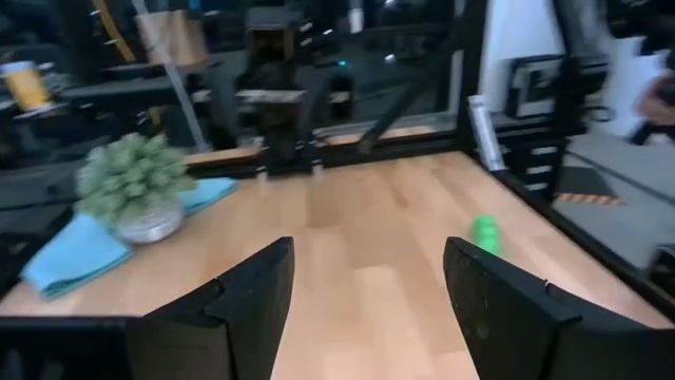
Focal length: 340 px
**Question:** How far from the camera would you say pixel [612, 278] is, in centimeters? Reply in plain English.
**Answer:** From the lens, pixel [612, 278] is about 37.5 cm away.

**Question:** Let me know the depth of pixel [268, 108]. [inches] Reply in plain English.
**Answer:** Pixel [268, 108] has a depth from the camera of 15.9 in.

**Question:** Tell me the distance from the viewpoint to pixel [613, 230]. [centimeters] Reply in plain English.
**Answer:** From where the picture was taken, pixel [613, 230] is about 173.7 cm away.

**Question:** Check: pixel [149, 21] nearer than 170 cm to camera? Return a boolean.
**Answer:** true

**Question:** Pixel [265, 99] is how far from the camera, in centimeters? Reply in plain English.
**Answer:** The estimated depth of pixel [265, 99] from the camera is 39.8 cm.

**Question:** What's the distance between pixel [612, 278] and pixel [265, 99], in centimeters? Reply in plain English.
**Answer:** The 3D distance between pixel [612, 278] and pixel [265, 99] comes to 44.0 cm.

